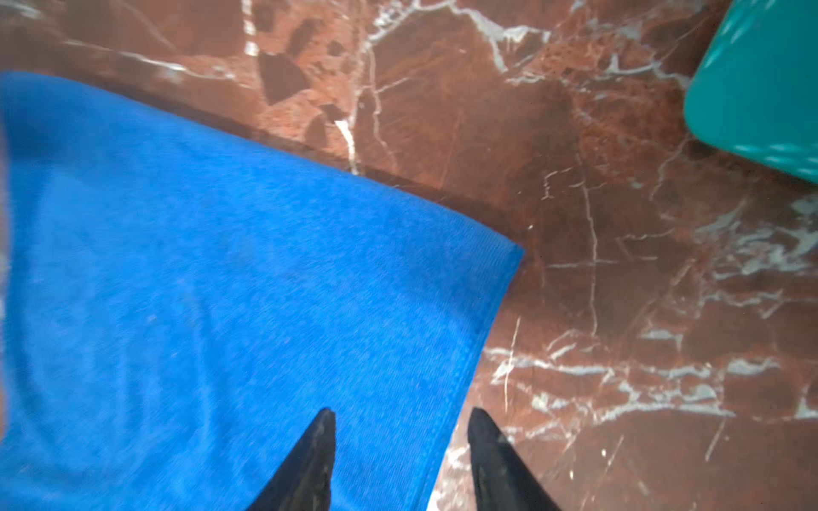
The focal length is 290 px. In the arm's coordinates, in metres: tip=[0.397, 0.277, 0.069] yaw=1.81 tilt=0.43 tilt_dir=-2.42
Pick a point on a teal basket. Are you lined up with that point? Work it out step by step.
Teal basket: at (731, 87)
Spot straight below the gripper: (416, 355)
Error right in the image ≈ 0.103 m
Error up in the image ≈ 0.101 m
Image right, in the arm's axes = (cos(yaw), sin(yaw)) = (cos(1.81), sin(1.81)) = (-0.237, 0.972)
Image up, in the arm's axes = (-sin(yaw), cos(yaw)) = (-0.972, -0.237)
Move = error right * image right + error up * image up = 0.103 * (-0.237, 0.972) + 0.101 * (-0.972, -0.237) = (-0.123, 0.076) m
New position = tip + move = (0.397, 0.277) + (-0.123, 0.076) = (0.274, 0.353) m
Length of the move = sqrt((-0.123)^2 + 0.076^2) = 0.145 m
Lined up (within 0.02 m)? 0.145 >= 0.02, so no
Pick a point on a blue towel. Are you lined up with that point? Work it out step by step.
Blue towel: at (234, 288)
Spot straight below the gripper: (416, 355)
Error right in the image ≈ -0.099 m
Error up in the image ≈ 0.029 m
Image right, in the arm's axes = (cos(yaw), sin(yaw)) = (cos(1.81), sin(1.81)) = (-0.237, 0.972)
Image up, in the arm's axes = (-sin(yaw), cos(yaw)) = (-0.972, -0.237)
Move = error right * image right + error up * image up = -0.099 * (-0.237, 0.972) + 0.029 * (-0.972, -0.237) = (-0.005, -0.103) m
New position = tip + move = (0.397, 0.277) + (-0.005, -0.103) = (0.392, 0.174) m
Length of the move = sqrt((-0.005)^2 + (-0.103)^2) = 0.103 m
Lined up (within 0.02 m)? 0.103 >= 0.02, so no
